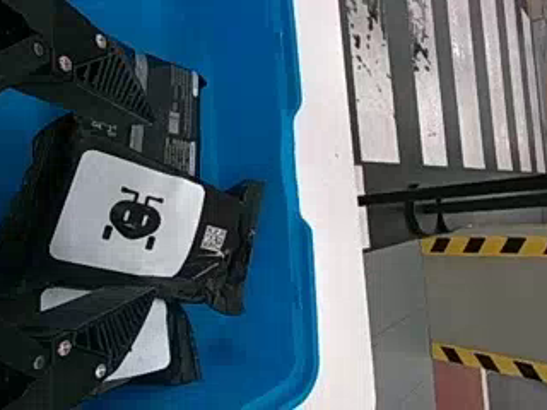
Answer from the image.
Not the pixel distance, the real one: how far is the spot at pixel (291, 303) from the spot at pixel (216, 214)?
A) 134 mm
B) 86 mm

B

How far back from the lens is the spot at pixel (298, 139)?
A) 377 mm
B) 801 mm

A

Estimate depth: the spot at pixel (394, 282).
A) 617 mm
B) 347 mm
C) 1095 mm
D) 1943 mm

D

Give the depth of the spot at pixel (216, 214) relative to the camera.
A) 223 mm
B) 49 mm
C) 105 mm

A

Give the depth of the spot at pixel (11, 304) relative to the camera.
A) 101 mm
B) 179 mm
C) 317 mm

B

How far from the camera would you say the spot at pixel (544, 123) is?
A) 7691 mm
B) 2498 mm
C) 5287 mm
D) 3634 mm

C

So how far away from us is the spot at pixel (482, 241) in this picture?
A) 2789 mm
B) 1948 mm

B

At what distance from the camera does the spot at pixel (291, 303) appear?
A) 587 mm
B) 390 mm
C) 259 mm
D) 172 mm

C

